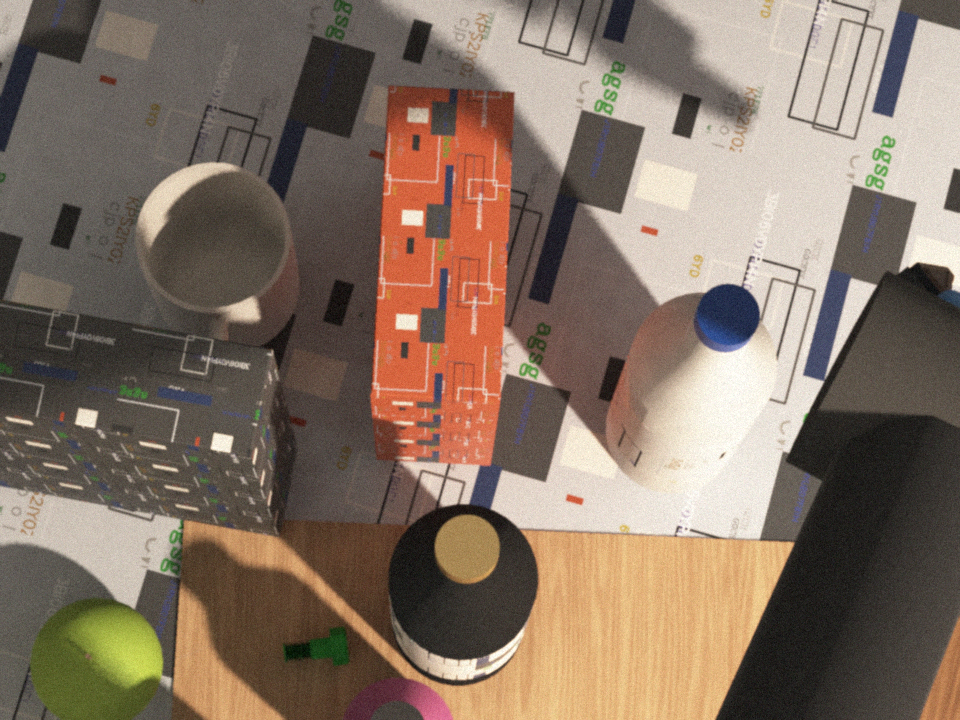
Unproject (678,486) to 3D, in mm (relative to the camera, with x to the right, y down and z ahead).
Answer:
(113, 72, 1540)

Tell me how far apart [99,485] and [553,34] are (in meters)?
0.393

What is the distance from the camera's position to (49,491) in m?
1.539

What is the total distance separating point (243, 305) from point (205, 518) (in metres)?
0.136

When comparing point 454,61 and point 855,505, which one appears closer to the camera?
point 855,505

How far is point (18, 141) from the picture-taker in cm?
160.0

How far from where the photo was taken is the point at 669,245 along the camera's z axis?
159.6cm

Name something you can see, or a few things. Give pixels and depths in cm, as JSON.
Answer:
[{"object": "mug", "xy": [219, 254], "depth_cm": 158.5}, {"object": "bottle", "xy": [461, 593], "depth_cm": 129.9}]

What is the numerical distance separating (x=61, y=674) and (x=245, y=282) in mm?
259

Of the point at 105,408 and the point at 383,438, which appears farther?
the point at 383,438

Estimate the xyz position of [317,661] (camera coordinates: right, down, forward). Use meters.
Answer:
(-0.093, 0.172, 1.539)

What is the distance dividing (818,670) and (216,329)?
565 mm

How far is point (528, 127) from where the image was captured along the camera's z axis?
160.9 cm

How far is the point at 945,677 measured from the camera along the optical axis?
218.8cm

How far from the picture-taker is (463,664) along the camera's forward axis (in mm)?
1413

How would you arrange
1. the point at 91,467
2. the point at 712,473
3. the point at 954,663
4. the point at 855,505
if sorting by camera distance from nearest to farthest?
the point at 855,505 < the point at 91,467 < the point at 712,473 < the point at 954,663

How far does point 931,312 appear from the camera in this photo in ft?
3.646

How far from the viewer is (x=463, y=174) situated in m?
1.399
